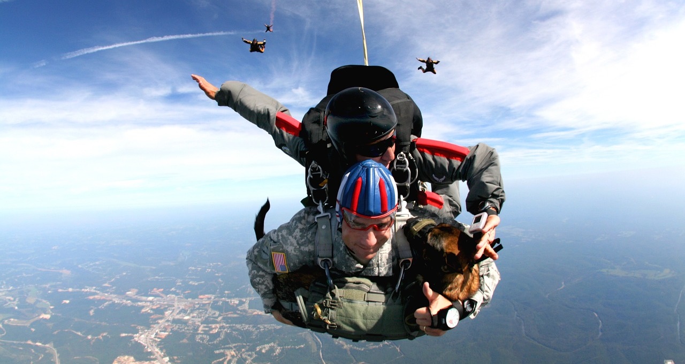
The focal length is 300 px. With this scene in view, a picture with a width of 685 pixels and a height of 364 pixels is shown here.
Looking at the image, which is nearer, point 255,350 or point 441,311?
point 441,311

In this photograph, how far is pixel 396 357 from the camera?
139ft

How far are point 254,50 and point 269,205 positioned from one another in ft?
4.42

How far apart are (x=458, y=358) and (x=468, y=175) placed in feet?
154

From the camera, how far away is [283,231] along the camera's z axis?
2.37 metres

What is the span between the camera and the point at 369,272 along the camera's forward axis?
224 cm

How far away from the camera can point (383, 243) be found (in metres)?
2.12

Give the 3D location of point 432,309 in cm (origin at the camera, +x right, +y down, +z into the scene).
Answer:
(53, 76, 181)

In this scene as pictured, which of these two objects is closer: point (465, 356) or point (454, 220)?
point (454, 220)

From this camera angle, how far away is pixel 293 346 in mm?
48750

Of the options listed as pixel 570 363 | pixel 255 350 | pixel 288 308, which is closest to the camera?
pixel 288 308

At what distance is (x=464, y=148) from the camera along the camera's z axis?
7.45 ft

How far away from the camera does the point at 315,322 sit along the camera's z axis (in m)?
2.31

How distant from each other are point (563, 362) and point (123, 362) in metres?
62.4

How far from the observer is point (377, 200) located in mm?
1822

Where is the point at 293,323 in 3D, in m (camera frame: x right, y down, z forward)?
(-0.42, 1.20, 2.59)

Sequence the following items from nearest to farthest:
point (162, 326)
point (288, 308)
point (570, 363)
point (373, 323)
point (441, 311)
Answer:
point (441, 311) → point (373, 323) → point (288, 308) → point (570, 363) → point (162, 326)

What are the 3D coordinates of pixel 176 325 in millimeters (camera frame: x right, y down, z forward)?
(-32797, 28347, 60188)

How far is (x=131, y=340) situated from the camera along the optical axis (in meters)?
54.0

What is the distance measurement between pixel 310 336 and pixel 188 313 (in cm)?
3009

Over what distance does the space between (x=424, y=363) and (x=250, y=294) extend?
177ft

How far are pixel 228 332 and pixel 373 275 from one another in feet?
203

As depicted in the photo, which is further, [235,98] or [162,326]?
[162,326]
